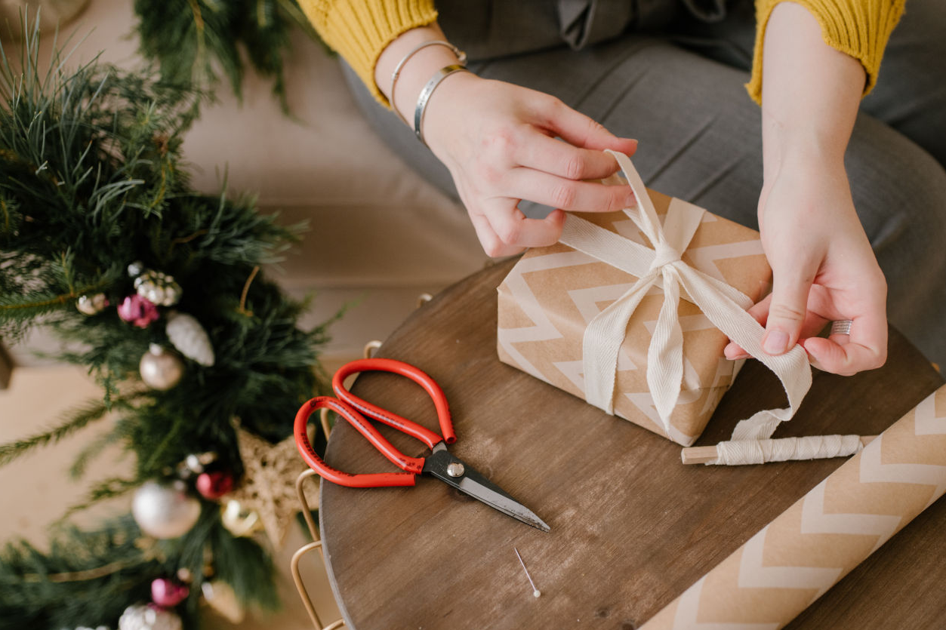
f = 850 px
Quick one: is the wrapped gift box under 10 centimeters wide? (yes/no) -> No.
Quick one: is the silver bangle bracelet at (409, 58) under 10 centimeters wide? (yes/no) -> Yes.
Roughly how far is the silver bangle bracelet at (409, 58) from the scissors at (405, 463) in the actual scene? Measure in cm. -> About 26.8 centimeters.
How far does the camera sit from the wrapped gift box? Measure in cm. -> About 51.1 centimeters.
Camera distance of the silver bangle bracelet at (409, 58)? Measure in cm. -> About 56.6 centimeters.
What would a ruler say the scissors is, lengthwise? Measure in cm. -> About 15.8 centimeters.
